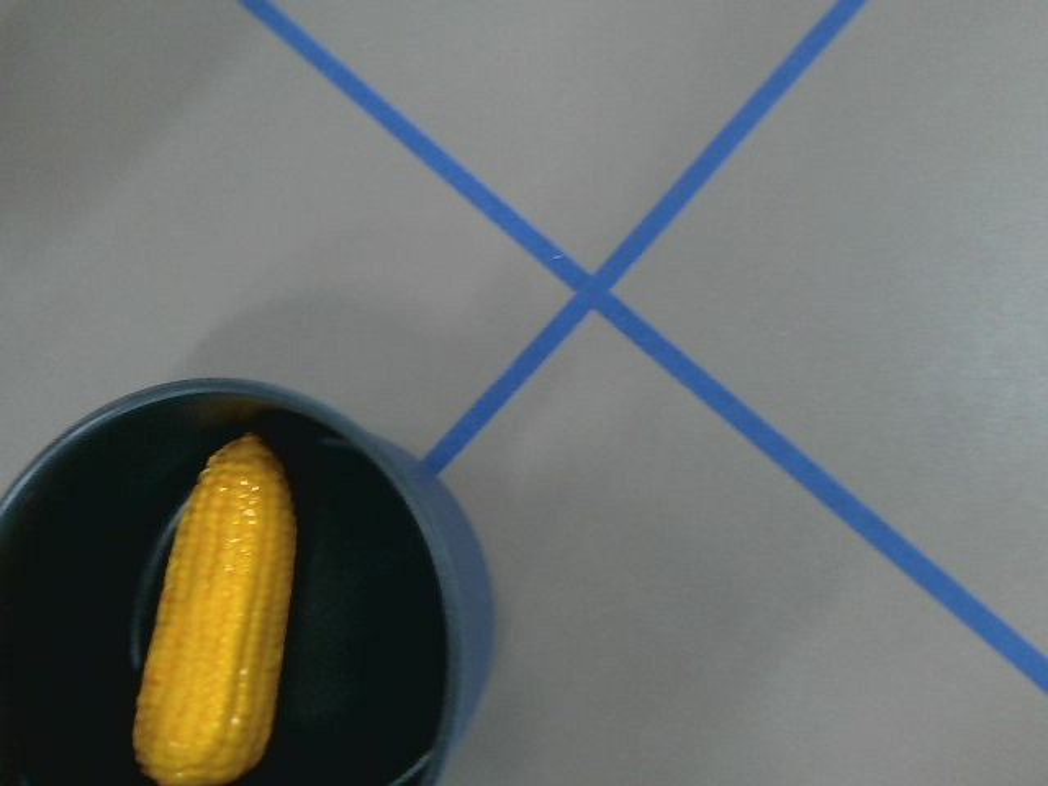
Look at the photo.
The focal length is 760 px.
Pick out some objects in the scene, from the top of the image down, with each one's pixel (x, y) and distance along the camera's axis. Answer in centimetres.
- dark gray bowl: [388, 641]; 30.6 cm
- yellow corn cob: [207, 696]; 27.1 cm

